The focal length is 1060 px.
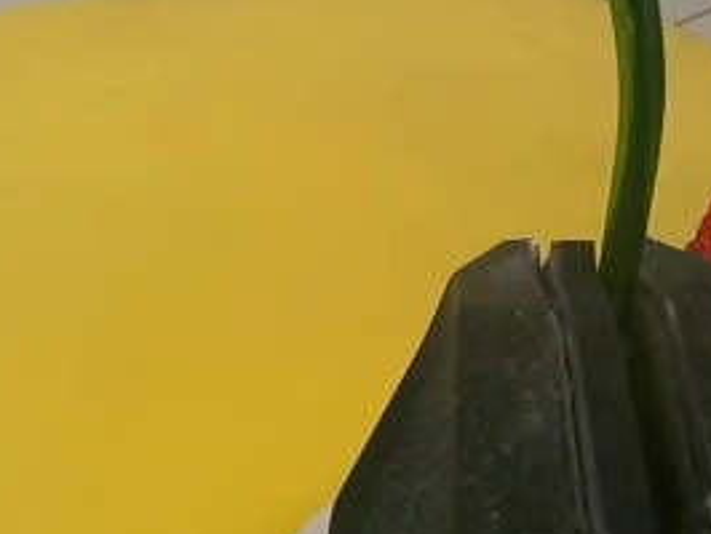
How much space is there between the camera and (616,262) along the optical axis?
0.079m

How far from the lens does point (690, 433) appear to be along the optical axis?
0.062 metres

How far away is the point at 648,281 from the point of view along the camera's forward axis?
7.6cm

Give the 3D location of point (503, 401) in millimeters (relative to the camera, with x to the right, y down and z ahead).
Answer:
(9, 8, 66)

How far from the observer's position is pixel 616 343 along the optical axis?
72mm

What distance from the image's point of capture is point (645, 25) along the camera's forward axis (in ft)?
0.235

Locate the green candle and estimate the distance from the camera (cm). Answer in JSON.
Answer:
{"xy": [629, 78], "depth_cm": 7.5}

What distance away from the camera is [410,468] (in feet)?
0.214

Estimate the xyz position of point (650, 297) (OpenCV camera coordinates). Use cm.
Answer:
(2.1, 0.2, 7.4)

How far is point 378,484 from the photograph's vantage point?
66mm

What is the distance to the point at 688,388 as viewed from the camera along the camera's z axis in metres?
0.065
